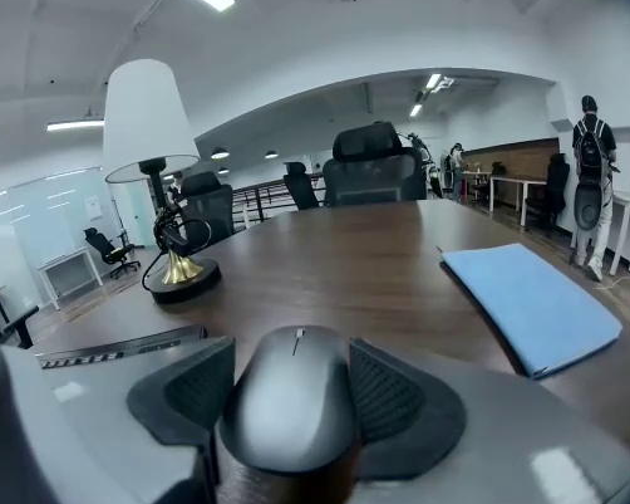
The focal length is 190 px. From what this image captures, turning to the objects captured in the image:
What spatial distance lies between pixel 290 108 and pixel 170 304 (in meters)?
5.906

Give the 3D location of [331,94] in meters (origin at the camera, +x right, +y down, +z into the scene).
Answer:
(0.567, -4.224, 4.251)

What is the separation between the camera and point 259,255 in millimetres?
404

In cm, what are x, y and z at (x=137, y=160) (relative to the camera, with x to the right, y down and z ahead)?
(-22.3, -11.7, 16.5)

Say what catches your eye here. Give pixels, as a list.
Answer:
- keyboard (122,351)
- mouse (294,409)

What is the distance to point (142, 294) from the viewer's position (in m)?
0.276

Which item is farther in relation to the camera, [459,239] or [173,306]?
[459,239]

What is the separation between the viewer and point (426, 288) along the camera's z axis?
0.702 ft

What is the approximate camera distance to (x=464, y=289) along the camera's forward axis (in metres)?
0.195

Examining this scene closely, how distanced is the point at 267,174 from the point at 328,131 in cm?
225.2

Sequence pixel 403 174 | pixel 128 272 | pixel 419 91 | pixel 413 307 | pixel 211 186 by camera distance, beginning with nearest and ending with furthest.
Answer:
pixel 413 307, pixel 403 174, pixel 211 186, pixel 128 272, pixel 419 91

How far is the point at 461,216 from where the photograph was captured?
0.486 metres

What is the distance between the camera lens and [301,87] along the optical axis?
7.112 ft

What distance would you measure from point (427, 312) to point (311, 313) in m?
0.119

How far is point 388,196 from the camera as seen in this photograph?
96.4cm

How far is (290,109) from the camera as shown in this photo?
4508mm

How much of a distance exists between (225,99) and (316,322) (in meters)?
3.780

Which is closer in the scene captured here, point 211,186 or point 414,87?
point 211,186
